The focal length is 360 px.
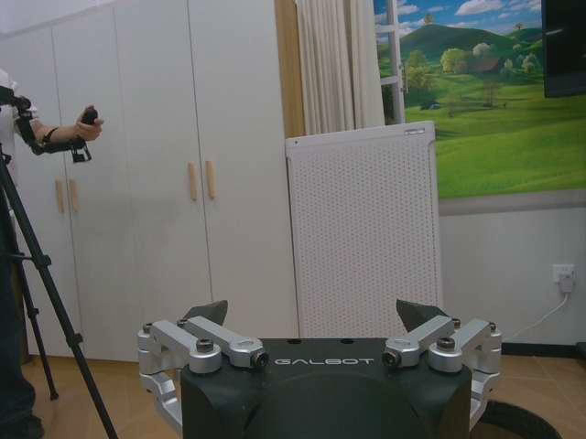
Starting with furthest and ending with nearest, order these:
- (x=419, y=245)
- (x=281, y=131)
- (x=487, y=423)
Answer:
(x=281, y=131)
(x=419, y=245)
(x=487, y=423)

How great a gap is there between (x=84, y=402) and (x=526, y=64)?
2.47 meters

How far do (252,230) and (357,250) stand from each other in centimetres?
44.8

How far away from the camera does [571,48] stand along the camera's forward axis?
1.34 meters

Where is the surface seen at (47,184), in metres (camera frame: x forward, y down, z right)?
(1.819, -0.217, -1.253)

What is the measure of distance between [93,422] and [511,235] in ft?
6.47

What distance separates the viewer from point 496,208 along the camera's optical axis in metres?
1.68

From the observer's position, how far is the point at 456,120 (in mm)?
1699

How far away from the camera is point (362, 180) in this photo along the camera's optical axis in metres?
1.33

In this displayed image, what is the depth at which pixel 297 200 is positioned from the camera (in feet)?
4.62

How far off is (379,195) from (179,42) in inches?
42.41

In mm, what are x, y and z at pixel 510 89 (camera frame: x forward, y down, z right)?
(1621, -628, 988)

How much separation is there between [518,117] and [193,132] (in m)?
1.46

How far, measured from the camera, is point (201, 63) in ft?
4.98

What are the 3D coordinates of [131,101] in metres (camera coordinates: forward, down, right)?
(1.633, -0.575, -0.740)

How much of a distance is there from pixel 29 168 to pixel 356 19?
70.79 inches

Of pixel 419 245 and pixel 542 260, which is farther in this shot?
pixel 542 260

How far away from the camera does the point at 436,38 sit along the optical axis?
5.559ft

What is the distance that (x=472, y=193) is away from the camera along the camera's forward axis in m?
1.71

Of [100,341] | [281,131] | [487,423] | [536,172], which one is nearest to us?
[487,423]

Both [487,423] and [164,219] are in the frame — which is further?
[164,219]

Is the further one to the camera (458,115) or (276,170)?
(458,115)

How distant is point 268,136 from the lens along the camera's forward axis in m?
1.46
